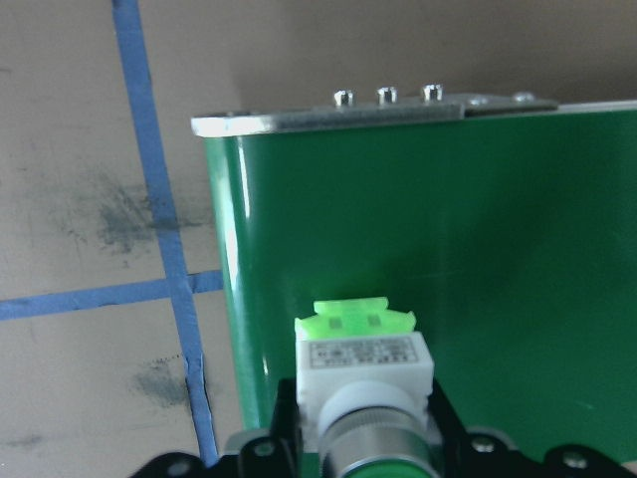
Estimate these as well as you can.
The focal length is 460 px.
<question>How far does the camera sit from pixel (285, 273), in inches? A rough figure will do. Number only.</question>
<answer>6</answer>
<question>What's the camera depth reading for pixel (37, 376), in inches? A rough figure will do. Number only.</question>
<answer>9</answer>
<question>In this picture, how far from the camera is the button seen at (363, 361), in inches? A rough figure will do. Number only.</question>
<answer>5</answer>
